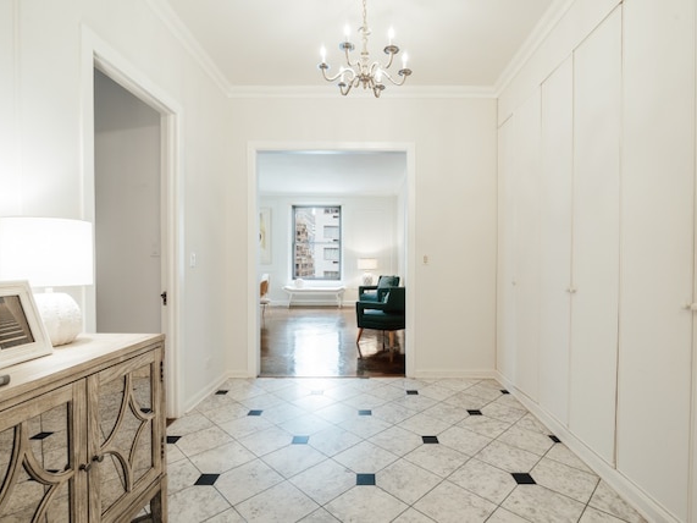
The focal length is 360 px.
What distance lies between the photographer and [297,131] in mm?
3599

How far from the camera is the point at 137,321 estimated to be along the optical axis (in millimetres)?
2913

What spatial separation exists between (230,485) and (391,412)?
1300 mm

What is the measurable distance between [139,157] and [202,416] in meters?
2.08

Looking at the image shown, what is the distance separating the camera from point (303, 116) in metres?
3.59

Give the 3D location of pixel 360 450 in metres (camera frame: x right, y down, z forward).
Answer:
(0.08, 1.19, 2.24)

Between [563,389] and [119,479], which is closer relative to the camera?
[119,479]

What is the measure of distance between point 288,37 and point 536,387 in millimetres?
3314

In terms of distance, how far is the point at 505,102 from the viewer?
327 centimetres

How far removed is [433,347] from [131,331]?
2673 millimetres

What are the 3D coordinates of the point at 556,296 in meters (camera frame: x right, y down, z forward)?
(1.45, 0.24, 2.40)

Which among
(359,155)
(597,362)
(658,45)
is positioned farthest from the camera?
(359,155)

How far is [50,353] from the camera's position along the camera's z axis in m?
1.12

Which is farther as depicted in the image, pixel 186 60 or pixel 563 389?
pixel 186 60

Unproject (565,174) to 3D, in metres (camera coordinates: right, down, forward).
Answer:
(1.45, -0.58, 2.29)

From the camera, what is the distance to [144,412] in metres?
1.41

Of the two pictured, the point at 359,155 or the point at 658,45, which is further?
the point at 359,155

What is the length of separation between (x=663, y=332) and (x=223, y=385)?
3304 mm

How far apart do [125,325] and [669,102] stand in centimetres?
369

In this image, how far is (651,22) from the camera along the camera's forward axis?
1.59 m

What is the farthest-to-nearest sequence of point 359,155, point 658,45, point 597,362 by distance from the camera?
point 359,155, point 597,362, point 658,45

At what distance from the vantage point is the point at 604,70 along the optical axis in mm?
1912

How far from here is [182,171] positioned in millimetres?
2763
